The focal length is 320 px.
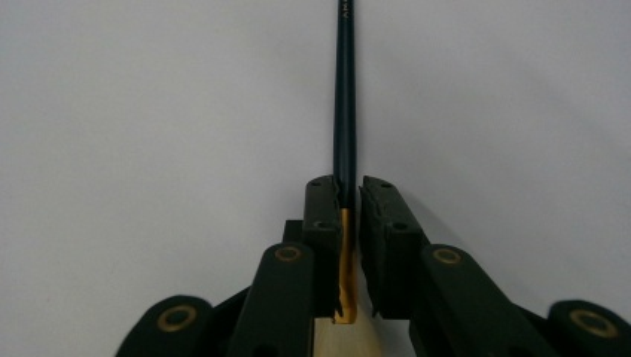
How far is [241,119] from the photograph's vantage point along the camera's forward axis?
0.400ft

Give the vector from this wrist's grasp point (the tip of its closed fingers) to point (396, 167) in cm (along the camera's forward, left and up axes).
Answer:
(0.3, -2.0, 1.1)

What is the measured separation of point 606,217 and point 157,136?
16.3 centimetres

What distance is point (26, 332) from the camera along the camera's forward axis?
11.1cm

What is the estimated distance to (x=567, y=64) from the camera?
4.77 inches

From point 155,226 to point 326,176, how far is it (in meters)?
0.065

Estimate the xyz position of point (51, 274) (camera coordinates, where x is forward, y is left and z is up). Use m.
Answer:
(0.115, 0.094, -0.034)

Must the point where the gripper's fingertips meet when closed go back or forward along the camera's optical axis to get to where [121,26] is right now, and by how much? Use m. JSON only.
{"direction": "forward", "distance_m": 0.020}

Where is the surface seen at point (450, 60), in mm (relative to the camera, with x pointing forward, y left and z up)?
(123, -52, 45)

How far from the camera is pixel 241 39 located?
12.9 cm

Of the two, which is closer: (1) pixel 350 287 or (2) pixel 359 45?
(1) pixel 350 287

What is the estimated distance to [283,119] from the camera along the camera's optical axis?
12.1cm

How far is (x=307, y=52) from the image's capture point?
0.126 metres

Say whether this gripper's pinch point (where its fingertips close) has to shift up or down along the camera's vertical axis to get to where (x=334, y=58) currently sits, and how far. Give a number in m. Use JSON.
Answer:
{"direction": "up", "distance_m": 0.053}

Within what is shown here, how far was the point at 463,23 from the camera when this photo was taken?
0.126 metres

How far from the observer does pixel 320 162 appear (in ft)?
0.357

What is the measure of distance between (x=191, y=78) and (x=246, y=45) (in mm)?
25

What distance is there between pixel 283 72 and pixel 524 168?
0.313 ft

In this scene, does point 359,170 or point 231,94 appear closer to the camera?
point 359,170

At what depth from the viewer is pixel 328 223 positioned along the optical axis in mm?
76

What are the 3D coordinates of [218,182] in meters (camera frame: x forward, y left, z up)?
(0.118, 0.035, -0.001)

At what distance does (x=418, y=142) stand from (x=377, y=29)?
0.048 m

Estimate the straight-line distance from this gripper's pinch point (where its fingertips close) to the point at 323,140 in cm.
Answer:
2.2
